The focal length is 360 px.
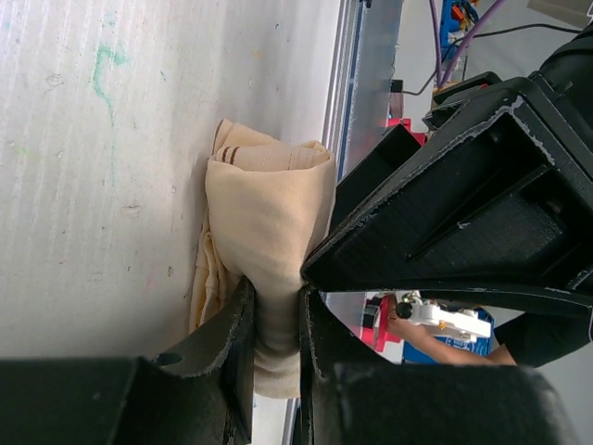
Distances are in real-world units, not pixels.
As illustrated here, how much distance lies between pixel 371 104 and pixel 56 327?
1.702 feet

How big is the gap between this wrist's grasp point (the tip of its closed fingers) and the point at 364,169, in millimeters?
78

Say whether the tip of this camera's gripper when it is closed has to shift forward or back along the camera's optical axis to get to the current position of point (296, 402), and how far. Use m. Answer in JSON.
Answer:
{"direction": "forward", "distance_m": 0.170}

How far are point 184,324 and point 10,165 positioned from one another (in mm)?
83

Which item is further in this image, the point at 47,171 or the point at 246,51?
the point at 246,51

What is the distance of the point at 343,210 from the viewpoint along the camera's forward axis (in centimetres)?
19.0

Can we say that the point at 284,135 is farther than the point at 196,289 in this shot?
Yes

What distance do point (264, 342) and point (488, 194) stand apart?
0.304ft

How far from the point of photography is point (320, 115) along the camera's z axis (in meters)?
0.296

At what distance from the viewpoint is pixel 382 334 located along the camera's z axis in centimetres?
93.8

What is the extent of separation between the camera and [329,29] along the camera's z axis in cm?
29.0

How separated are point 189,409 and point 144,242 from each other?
0.068 metres

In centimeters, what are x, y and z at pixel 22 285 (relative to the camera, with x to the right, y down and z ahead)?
(-5.8, 1.2, 7.4)

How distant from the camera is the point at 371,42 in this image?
481 millimetres

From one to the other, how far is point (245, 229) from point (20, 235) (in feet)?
0.212

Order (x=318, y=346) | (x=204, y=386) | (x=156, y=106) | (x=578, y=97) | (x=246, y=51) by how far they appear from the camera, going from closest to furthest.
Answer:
(x=204, y=386), (x=318, y=346), (x=156, y=106), (x=578, y=97), (x=246, y=51)

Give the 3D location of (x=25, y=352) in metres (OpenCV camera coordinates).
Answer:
(-0.060, 0.027, 0.077)

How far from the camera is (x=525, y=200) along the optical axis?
116 millimetres

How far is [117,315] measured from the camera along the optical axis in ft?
0.332

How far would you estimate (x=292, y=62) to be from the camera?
0.709 ft

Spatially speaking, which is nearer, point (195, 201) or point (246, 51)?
point (195, 201)

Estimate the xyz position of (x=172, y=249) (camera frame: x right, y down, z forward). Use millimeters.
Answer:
(-44, 8, 123)

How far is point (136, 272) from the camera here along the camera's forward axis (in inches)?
4.22

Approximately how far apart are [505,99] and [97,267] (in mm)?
118

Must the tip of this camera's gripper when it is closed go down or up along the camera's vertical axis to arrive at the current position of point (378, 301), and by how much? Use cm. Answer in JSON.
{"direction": "down", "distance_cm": 16.5}

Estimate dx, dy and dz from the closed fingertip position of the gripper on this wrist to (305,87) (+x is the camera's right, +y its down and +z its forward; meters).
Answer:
(0.010, -0.119, 0.099)

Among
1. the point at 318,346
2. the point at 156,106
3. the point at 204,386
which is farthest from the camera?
the point at 156,106
